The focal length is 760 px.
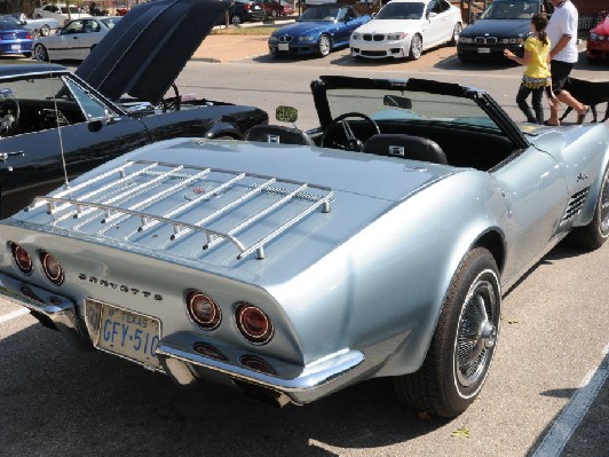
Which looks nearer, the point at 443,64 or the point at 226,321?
the point at 226,321

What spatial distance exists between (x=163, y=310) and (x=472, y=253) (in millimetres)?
1360

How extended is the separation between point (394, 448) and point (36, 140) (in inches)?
148

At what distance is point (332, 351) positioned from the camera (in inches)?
106

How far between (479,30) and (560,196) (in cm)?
1322

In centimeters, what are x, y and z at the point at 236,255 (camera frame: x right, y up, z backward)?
(-25, -10, -275)

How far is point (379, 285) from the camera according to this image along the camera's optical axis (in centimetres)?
284

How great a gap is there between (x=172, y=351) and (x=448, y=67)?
51.1 feet

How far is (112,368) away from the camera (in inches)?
155

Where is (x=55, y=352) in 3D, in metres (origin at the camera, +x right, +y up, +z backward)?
(-1.35, -0.67, -4.13)

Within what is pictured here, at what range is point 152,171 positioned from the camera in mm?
3670

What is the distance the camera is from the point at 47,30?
527 cm

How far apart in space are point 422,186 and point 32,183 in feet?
11.1

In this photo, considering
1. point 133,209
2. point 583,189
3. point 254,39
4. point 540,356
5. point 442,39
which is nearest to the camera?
point 133,209

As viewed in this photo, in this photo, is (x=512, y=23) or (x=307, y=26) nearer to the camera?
(x=512, y=23)

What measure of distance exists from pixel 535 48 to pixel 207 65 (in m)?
13.0

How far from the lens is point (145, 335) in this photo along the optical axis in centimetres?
297

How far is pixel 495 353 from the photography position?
376cm

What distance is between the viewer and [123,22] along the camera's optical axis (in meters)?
7.11

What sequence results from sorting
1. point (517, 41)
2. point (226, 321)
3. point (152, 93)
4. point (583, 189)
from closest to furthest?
point (226, 321) → point (583, 189) → point (152, 93) → point (517, 41)

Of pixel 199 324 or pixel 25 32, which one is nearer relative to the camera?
pixel 199 324

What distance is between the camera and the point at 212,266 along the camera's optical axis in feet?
8.89

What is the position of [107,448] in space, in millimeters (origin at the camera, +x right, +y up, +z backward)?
(-836, -931, -3221)
